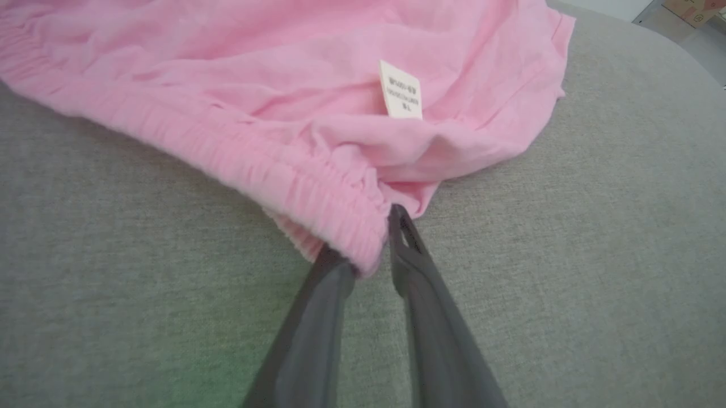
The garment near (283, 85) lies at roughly 11.7 cm from the camera.
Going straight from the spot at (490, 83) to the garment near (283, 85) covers 11.9 cm.
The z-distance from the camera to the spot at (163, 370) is 8.4 cm.
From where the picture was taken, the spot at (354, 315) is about 10.4 cm away.
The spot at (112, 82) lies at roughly 10.2 cm from the camera.
